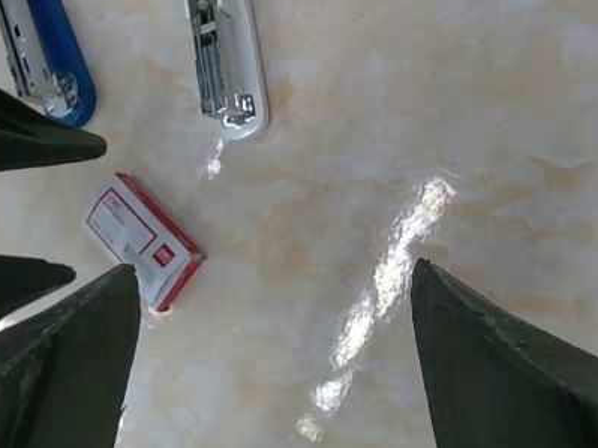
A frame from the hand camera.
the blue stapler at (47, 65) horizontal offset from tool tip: 141 millimetres left
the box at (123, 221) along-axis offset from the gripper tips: 126 millimetres
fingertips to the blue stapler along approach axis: 204 millimetres
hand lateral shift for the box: 93 millimetres left
